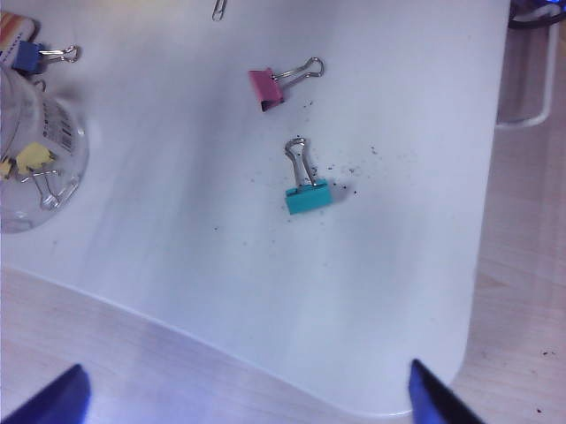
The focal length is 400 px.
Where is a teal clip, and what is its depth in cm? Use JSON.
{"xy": [305, 198], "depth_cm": 22.9}
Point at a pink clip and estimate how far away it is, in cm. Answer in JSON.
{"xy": [268, 90], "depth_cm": 26.0}
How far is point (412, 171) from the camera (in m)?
0.234
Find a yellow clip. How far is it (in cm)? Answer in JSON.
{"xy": [36, 155], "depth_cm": 24.8}
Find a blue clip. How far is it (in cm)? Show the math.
Location: (32, 56)
Edges: (16, 55), (74, 61)
Size in pixels = sqrt((74 - 16)^2 + (61 - 55)^2) = 58 px
Physical size: about 4.5 cm
Depth = focal length * physical size / size in pixels = 400 * 4.5 / 58 = 31.0 cm
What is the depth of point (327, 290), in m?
0.224
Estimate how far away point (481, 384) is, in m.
0.249
